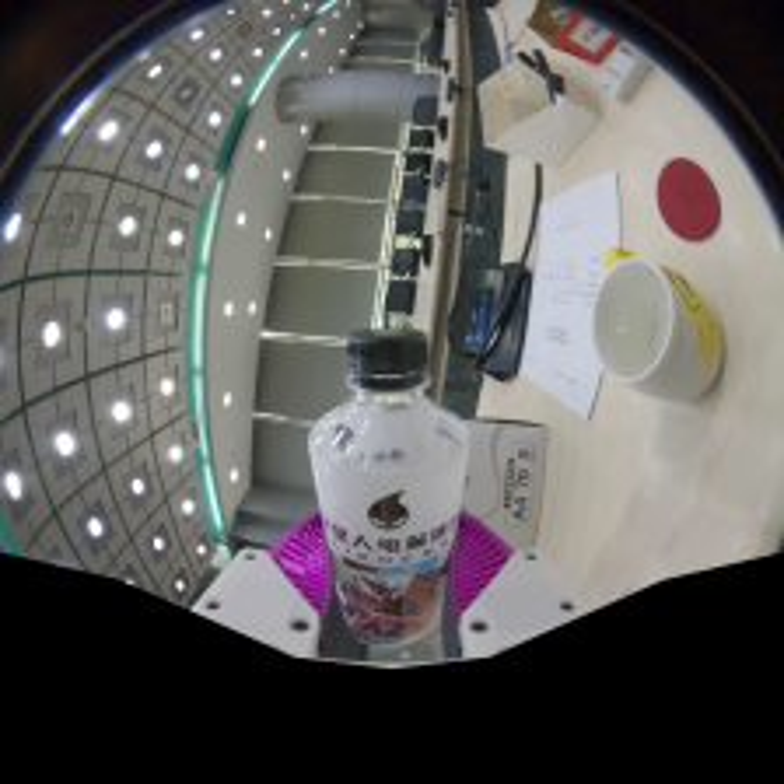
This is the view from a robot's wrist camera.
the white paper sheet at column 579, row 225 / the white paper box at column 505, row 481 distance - 13.4 inches
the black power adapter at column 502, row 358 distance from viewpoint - 19.6 inches
